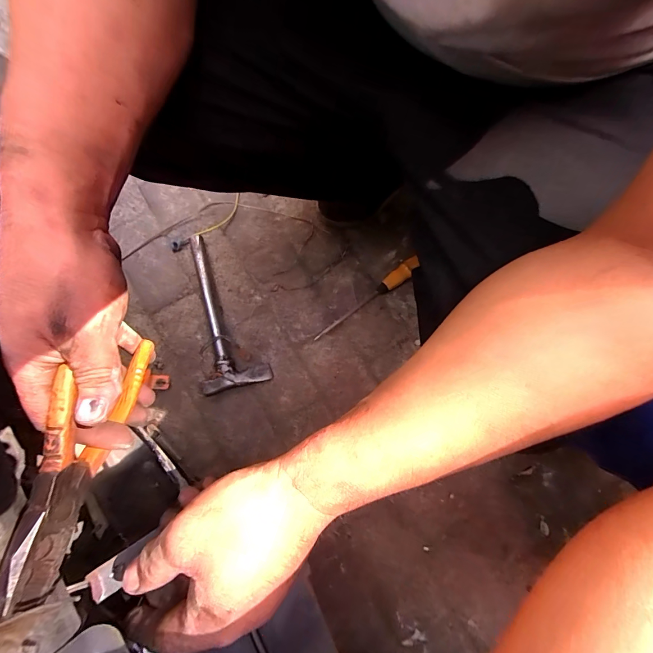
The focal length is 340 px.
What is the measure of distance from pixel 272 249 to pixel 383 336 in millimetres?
281

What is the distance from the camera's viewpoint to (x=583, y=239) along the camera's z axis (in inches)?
7.91

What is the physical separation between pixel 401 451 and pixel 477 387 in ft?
0.177

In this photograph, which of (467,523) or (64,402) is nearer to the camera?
(64,402)

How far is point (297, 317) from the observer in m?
0.642

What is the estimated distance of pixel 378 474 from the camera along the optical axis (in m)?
0.185

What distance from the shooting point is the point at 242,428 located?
0.602 meters

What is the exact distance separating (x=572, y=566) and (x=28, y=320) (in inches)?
11.45

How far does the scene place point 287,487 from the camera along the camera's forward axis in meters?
0.195

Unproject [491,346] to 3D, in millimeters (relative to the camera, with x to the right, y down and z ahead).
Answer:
(91, 11, 182)

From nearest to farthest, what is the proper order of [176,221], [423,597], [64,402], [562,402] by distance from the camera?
[562,402]
[64,402]
[423,597]
[176,221]

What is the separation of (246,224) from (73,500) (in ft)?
1.875

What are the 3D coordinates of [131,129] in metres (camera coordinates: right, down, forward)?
(-0.140, -0.142, 0.247)

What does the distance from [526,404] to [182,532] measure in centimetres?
19.8

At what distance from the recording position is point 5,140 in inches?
7.68

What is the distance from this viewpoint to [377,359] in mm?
618

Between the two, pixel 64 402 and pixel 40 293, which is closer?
pixel 40 293

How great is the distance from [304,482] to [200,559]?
0.067 m

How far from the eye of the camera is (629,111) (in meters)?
0.272

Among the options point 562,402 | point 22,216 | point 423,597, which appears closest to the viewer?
point 562,402

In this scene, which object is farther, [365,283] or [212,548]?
[365,283]

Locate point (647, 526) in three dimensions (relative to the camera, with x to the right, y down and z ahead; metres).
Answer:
(0.126, 0.078, 0.127)

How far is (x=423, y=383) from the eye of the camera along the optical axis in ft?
0.632
